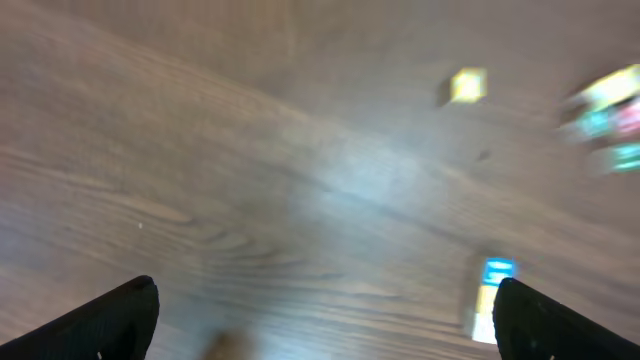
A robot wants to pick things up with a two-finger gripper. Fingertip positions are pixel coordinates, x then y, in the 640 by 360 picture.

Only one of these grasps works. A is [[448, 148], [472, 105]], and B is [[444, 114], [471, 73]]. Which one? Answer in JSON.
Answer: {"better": "B", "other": "finger_hits_object"}

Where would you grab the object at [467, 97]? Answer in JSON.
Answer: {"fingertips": [[457, 117], [459, 69]]}

